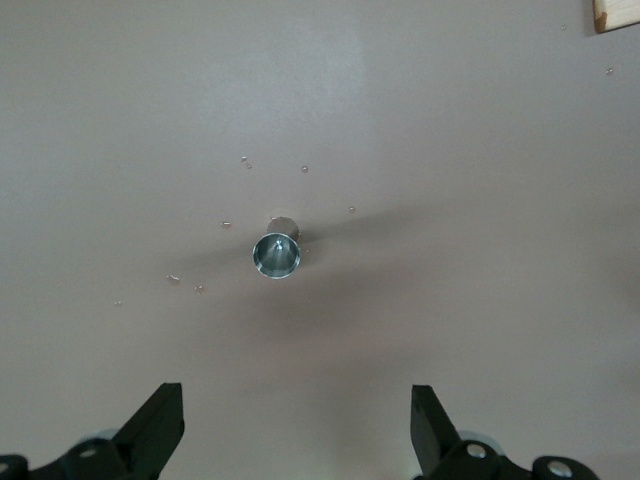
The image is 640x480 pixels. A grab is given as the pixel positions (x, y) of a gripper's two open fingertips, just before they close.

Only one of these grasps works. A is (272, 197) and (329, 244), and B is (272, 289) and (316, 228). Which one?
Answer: B

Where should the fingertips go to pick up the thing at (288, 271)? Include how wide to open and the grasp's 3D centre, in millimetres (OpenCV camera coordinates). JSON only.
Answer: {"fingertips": [[246, 241], [308, 258]], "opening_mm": 69, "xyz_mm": [-49, 7, 419]}

